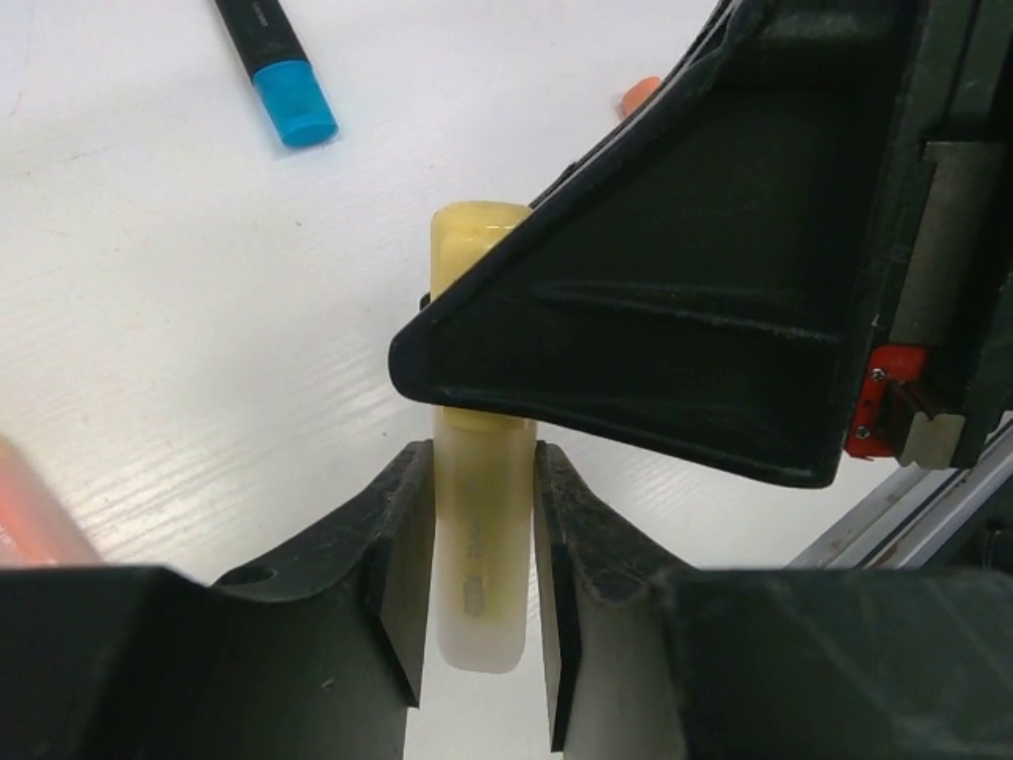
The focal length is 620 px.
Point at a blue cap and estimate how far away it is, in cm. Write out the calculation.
Pixel: (287, 86)
Endpoints: (271, 114), (321, 91)
Size in the image = √((321 - 271)² + (114 - 91)²) = 55 px
Physical size ≈ 2.4 cm
Depth = focal length · physical size / size in the image = 620 · 2.4 / 55 = 27.1 cm
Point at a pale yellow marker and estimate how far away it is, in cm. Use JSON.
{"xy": [483, 450], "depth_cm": 13.3}
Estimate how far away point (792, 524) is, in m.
0.318
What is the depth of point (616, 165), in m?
0.093
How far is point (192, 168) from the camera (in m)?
0.259
